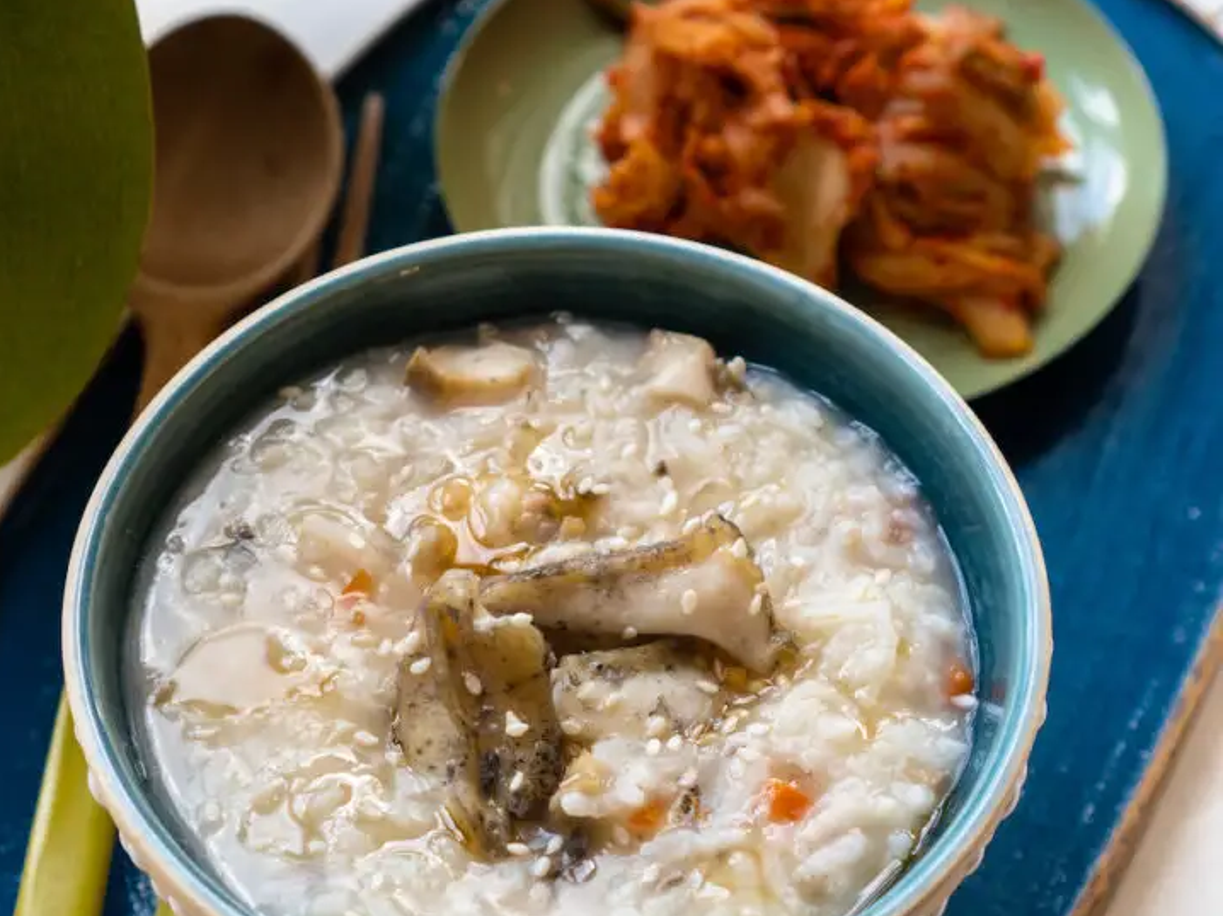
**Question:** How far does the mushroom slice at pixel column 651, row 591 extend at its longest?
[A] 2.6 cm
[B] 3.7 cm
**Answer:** [B]

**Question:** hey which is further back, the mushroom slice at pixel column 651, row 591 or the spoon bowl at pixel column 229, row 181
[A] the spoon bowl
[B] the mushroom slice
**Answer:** [A]

